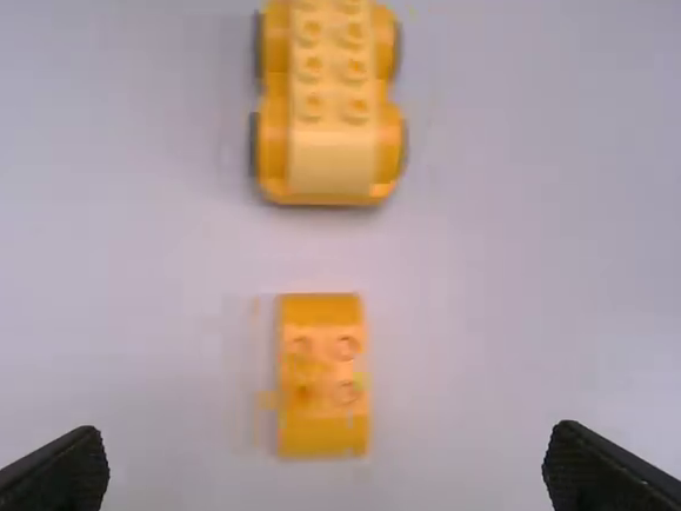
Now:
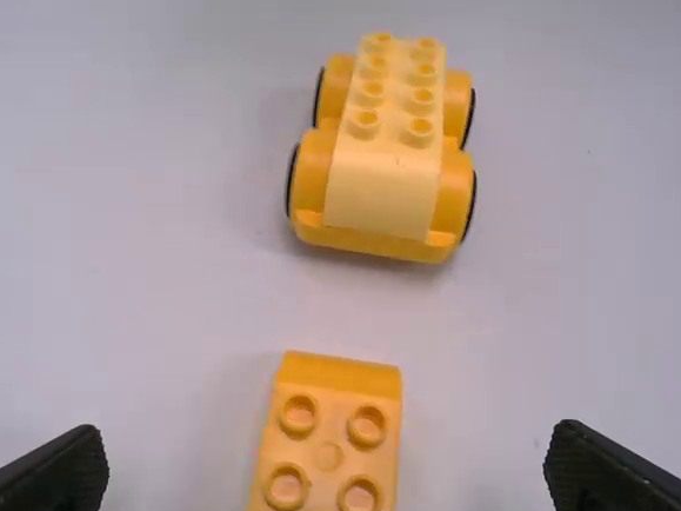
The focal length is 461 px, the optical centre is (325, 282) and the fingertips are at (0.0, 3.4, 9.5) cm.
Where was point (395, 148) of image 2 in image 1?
[340, 128]
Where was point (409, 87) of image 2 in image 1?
[343, 51]
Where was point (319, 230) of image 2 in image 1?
[284, 195]
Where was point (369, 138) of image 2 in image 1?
[318, 122]
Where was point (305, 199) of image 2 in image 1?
[269, 169]
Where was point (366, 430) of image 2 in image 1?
[344, 350]
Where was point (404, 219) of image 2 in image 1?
[351, 182]
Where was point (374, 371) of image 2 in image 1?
[343, 302]
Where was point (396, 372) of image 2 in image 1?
[359, 300]
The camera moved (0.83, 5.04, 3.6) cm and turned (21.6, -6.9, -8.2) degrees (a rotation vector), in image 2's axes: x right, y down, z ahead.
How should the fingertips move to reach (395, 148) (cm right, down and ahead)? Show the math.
Match in image 1: (340, 128)
Lens distortion: small
Corrected for the turn = (340, 128) rotated by (-21.6, 6.9, 8.2) degrees = (403, 314)
Disparity in y = 314 - 148 = 166 px
Pixels from centre = 314 - 282 = 32 px
Depth = (focal length * move down - pixels from centre * move ahead) / disparity = (461 * 5.04 - 32 * 3.6) / 166 = (2323.44 - 115.2) / 166 = 2208.24 / 166 = 13.3 cm
Right of the camera = (x - centre x) * depth / focal length = (395 - 325) * 13.3 / 461 = 2.0 cm
Down from the camera = (y - centre y) * depth / focal length = (148 - 282) * 13.3 / 461 = -3.9 cm
Offset = (right, down, depth) - fingertips = (2.0, -3.9, 13.3) - (0.0, 3.4, 9.5) = (2.0, -7.3, 3.8) cm
Between the fingers? no
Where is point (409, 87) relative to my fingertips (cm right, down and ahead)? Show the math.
Match in image 1: (343, 51)
Lens distortion: small
Corrected for the turn = (343, 51) rotated by (-21.6, 6.9, 8.2) degrees = (413, 248)
Disparity in y = 248 - 87 = 161 px
Pixels from centre = 248 - 282 = -34 px
Depth = (focal length * move down - pixels from centre * move ahead) / disparity = (461 * 5.04 - (-34) * 3.6) / 161 = (2323.44 - (-122.4)) / 161 = 2445.84 / 161 = 15.2 cm
Right of the camera = (x - centre x) * depth / focal length = (409 - 325) * 15.2 / 461 = 2.8 cm
Down from the camera = (y - centre y) * depth / focal length = (87 - 282) * 15.2 / 461 = -6.4 cm
Offset = (right, down, depth) - fingertips = (2.8, -6.4, 15.2) - (0.0, 3.4, 9.5) = (2.8, -9.8, 5.7) cm
Between the fingers? no
